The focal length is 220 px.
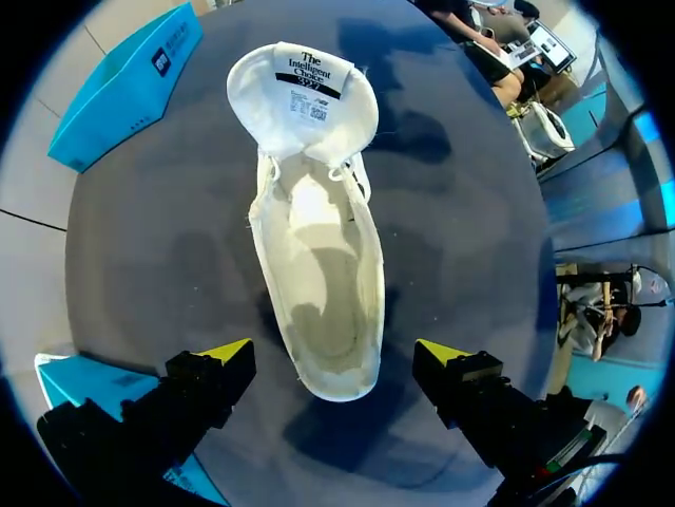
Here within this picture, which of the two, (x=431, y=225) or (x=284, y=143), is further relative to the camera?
(x=431, y=225)

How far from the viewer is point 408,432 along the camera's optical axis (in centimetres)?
21.2

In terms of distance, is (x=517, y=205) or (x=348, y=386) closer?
(x=348, y=386)

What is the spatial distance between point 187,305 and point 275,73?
246mm

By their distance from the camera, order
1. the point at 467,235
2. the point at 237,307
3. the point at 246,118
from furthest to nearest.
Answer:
the point at 467,235
the point at 237,307
the point at 246,118

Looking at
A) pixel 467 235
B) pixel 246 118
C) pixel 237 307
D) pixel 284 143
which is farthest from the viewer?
pixel 467 235

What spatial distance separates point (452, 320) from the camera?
0.229 metres

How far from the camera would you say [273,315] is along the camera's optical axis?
220 millimetres

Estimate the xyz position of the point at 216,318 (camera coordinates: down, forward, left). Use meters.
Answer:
(0.066, 0.216, 0.131)

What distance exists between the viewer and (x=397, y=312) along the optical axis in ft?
0.744

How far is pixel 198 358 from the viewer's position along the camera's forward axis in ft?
0.220

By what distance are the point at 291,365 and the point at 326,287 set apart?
0.306ft

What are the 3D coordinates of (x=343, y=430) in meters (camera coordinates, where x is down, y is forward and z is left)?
(0.205, 0.209, -0.010)

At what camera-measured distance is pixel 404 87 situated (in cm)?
26.0

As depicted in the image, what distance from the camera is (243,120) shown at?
0.098 metres

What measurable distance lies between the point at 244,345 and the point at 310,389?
0.047m

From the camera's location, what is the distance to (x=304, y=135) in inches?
5.21

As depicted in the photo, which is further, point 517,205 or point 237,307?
point 517,205

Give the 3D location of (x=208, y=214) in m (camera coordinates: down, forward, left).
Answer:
(-0.051, 0.227, 0.148)

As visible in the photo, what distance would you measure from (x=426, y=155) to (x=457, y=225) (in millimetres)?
97

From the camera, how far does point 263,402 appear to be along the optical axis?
209 mm

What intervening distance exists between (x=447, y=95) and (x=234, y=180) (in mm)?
357

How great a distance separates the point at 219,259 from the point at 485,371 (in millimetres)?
247
